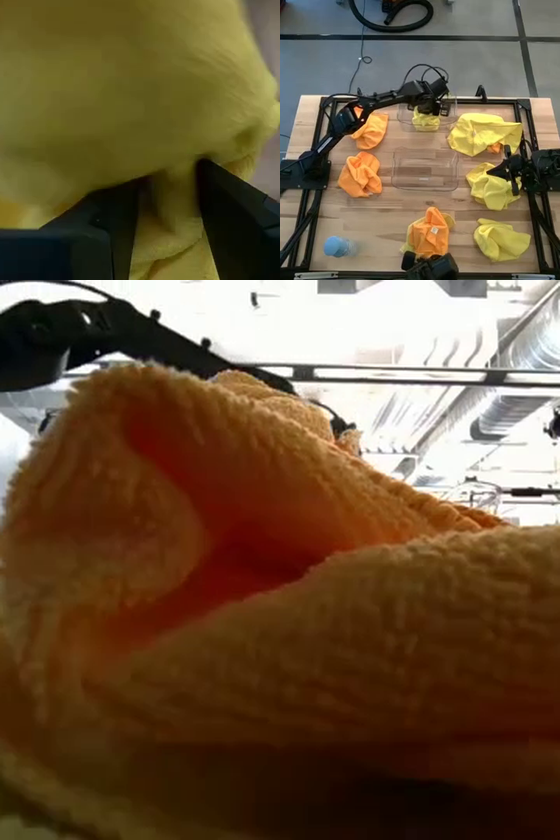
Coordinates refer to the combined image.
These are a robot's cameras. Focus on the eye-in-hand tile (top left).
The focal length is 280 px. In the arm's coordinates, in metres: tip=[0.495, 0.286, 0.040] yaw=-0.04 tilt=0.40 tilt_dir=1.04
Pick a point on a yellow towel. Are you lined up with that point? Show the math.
Yellow towel: pixel (169, 183)
Going straight down, the gripper lands at: (171, 174)
Gap right in the image ≈ -0.005 m
Gap up in the image ≈ 0.000 m
Image right, in the arm's axes = (cos(yaw), sin(yaw)) = (cos(-0.04), sin(-0.04)) = (0.999, -0.040)
Image up, in the arm's axes = (-sin(yaw), cos(yaw)) = (0.040, 0.999)
Move = gap right × image right + gap up × image up = -0.005 × (0.999, -0.040) + 0.000 × (0.040, 0.999) = (-0.005, 0.000) m
New position = tip + move = (0.495, 0.286) + (-0.005, 0.000) = (0.490, 0.286) m
Distance to move = √((-0.005)² + 0.000²) = 0.005 m
Lined up (within 0.02 m)? 0.005 < 0.02, so yes
